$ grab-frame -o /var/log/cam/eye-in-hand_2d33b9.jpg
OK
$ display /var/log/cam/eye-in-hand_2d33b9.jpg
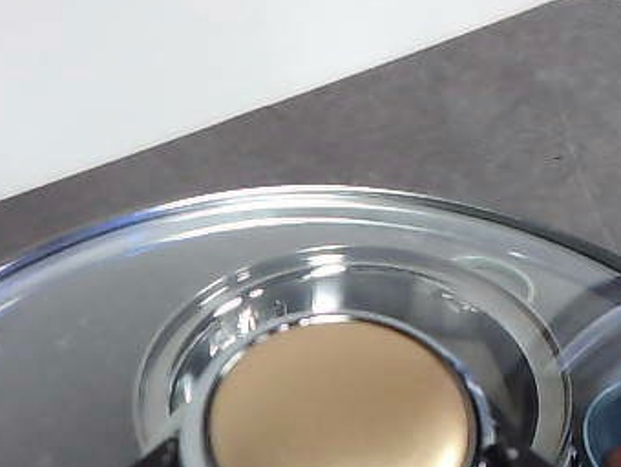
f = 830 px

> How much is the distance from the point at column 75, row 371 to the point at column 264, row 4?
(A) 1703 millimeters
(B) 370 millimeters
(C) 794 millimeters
C
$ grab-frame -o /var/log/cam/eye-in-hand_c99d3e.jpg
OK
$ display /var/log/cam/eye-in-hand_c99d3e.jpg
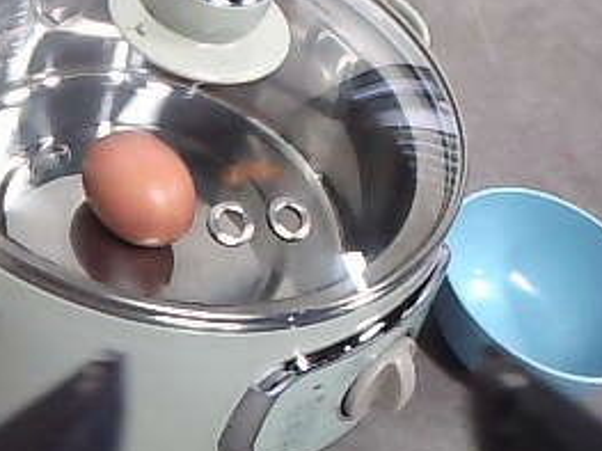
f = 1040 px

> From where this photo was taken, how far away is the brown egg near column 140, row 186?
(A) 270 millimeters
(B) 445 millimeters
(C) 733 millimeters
B
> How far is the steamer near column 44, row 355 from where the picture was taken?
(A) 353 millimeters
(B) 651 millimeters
A
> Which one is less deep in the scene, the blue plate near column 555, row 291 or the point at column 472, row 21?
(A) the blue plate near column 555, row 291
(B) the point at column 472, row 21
A
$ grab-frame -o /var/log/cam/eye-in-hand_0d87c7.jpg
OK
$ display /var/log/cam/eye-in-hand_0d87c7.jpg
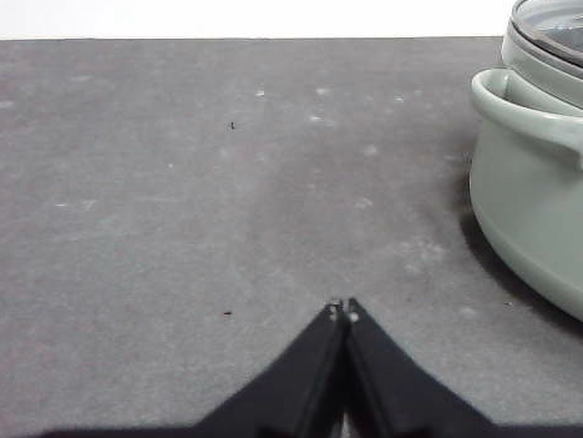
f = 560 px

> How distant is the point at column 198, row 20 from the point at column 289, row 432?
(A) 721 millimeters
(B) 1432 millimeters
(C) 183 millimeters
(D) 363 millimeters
A
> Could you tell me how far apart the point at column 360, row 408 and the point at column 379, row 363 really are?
8 millimeters
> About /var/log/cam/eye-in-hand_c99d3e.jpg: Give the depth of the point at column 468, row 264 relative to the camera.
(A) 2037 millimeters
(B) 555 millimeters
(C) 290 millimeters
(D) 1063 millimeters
B
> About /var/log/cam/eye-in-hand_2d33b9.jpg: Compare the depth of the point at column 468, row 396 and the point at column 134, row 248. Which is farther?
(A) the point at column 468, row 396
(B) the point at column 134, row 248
B
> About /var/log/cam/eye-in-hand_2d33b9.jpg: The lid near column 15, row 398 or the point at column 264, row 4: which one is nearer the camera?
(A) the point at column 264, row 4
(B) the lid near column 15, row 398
B
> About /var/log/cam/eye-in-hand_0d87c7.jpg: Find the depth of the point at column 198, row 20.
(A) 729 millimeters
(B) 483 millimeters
A
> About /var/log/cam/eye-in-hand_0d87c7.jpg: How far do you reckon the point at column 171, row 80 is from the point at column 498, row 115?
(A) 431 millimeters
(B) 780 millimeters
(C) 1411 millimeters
A
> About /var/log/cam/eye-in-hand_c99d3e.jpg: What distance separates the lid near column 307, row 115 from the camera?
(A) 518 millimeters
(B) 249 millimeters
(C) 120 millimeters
A
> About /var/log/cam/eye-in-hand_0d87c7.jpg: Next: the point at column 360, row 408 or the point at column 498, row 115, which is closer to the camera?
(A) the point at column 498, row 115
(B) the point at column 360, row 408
B
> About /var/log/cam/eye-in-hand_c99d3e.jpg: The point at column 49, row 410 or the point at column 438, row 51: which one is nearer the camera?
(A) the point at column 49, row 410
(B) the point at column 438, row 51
A
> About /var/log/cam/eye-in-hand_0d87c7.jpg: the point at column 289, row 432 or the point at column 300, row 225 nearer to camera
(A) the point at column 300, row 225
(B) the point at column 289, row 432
B
